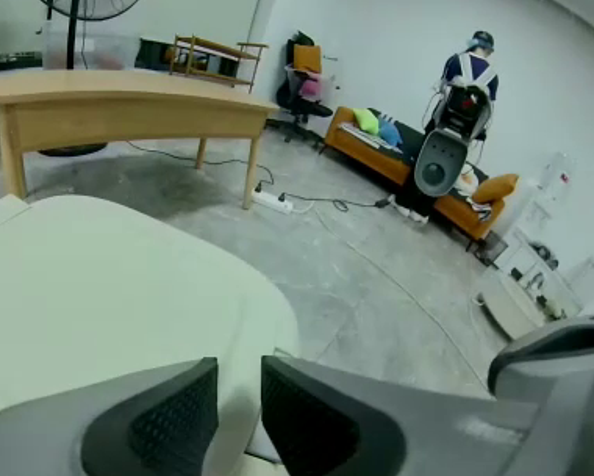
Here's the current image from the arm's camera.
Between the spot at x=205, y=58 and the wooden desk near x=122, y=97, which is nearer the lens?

The wooden desk near x=122, y=97

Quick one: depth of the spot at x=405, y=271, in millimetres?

Roughly 1206 millimetres

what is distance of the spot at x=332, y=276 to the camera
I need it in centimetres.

Roughly 92.0 centimetres

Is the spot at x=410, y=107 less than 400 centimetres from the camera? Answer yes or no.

Yes

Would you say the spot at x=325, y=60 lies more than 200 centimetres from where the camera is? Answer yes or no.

Yes

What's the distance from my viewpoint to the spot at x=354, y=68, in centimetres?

Roughly 246.3 centimetres

